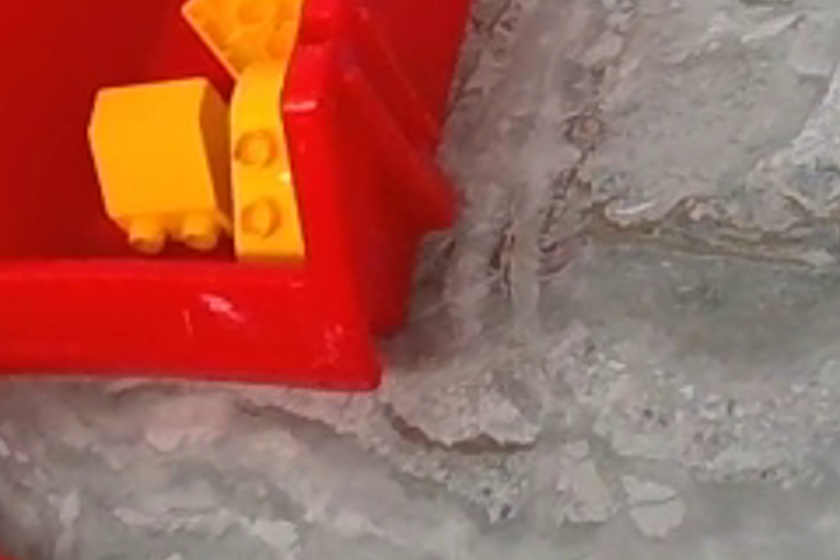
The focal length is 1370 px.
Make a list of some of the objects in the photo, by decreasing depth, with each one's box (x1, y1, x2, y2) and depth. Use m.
- yellow toy brick: [88, 80, 228, 252]; 0.345 m
- yellow toy brick: [231, 63, 304, 262]; 0.319 m

